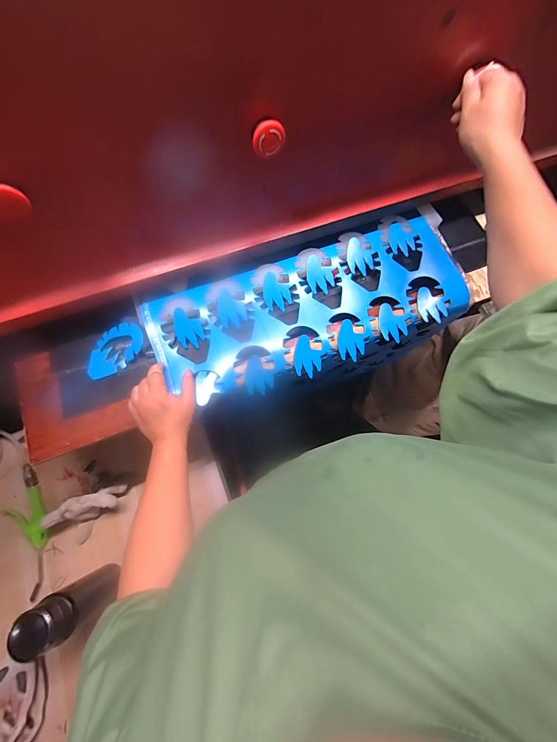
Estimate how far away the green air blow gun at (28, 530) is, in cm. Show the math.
Edge pixels: (27, 463), (33, 602)
Physical size ~ 30.9 cm
Size in the image = sqrt((33 - 27)**2 + (602 - 463)**2) = 139 px
Focal length ~ 300 px
Distance from the camera = focal length * physical size / size in the image = 300 * 30.9 / 139 = 66.7 cm
